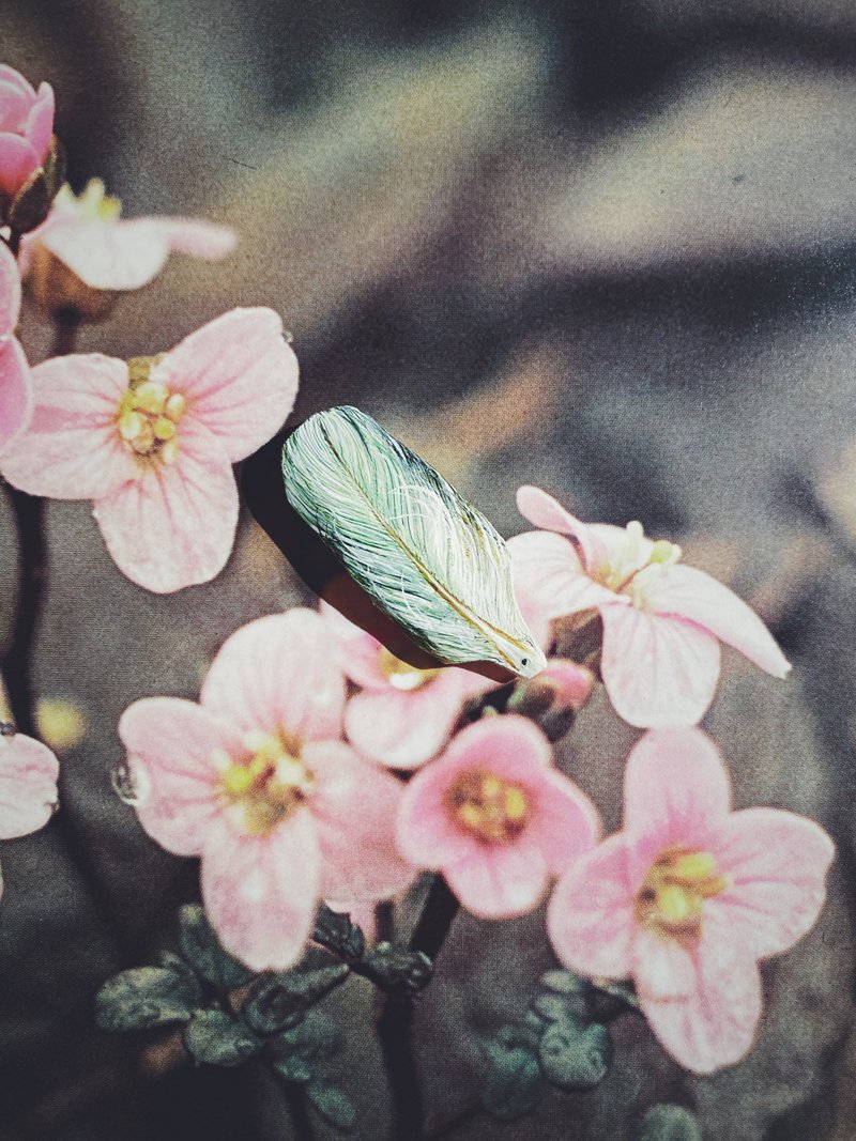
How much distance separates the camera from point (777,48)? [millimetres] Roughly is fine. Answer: about 163 millimeters
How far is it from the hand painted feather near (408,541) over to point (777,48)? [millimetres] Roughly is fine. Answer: about 81 millimeters
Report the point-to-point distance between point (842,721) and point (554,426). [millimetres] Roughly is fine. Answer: about 51 millimeters
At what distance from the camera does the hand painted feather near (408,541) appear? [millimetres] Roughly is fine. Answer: about 147 millimeters
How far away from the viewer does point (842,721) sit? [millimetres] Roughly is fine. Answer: about 156 millimeters
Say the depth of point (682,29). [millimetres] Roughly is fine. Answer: about 162 millimeters
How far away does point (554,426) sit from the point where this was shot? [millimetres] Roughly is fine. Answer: about 160 millimeters
